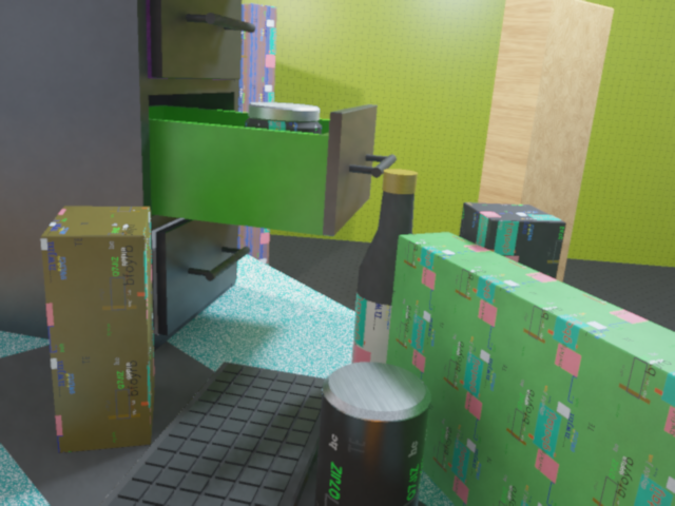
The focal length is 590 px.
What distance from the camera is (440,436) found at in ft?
1.519

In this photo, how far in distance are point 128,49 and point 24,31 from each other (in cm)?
11.1

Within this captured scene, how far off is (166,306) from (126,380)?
18.1cm

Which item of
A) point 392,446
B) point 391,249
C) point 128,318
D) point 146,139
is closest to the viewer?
point 392,446

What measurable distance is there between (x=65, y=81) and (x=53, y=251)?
230mm

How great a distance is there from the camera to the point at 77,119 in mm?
587

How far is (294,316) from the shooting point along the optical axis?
779 mm

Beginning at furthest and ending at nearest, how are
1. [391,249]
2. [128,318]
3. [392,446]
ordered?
[391,249] → [128,318] → [392,446]

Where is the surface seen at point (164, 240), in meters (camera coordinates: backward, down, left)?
(-0.629, -0.013, 0.185)

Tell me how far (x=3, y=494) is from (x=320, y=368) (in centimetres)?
31.6

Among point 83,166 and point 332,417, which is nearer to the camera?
point 332,417

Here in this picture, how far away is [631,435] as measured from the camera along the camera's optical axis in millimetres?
305

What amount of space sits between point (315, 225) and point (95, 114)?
0.243 m

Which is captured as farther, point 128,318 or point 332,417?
point 128,318

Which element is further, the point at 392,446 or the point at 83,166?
the point at 83,166

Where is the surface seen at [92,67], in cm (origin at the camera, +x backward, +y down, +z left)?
(-56.8, -17.8, 23.6)

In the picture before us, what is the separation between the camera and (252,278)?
908 millimetres

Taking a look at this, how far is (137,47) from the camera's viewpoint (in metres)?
0.552

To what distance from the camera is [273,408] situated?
21.01 inches

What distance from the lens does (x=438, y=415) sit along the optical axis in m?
0.464

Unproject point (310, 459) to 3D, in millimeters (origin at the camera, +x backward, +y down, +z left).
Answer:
(-474, 166, 22)

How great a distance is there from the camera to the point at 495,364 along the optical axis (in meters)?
0.398

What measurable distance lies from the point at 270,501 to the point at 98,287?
20.3 cm
